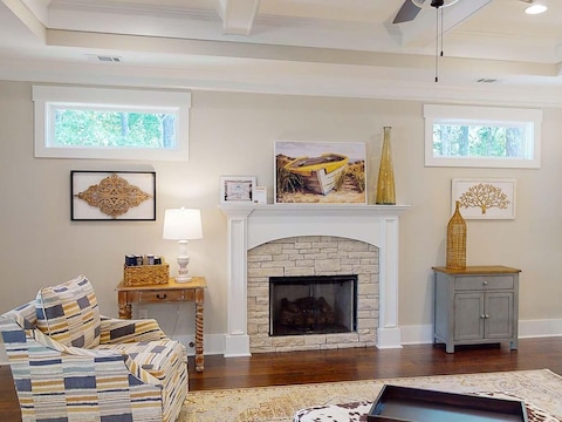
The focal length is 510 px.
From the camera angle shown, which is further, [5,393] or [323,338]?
[323,338]

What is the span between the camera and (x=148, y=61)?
434 cm

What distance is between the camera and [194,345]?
4.66 m

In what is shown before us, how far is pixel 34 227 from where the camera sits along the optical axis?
15.1ft

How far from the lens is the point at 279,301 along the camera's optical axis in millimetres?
4975

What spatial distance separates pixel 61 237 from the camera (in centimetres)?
465

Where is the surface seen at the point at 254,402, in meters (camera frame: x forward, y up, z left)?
(3.61, -1.35, 0.18)

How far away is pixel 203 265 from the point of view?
4.81 metres

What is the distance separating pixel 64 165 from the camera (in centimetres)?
463

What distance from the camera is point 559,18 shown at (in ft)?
12.7

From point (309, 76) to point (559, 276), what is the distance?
11.2 feet

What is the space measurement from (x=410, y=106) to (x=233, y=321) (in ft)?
8.92

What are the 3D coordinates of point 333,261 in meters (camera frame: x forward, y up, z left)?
(4.90, -0.49, -0.51)

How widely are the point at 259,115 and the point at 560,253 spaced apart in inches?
139

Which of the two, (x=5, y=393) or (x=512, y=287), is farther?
(x=512, y=287)

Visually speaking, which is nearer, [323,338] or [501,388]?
[501,388]

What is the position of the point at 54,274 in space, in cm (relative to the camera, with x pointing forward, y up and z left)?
(466, -57, 201)

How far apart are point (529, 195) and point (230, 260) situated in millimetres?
3213

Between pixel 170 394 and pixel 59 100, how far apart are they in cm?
289

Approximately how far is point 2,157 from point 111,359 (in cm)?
257

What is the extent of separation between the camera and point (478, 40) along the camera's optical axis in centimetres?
429
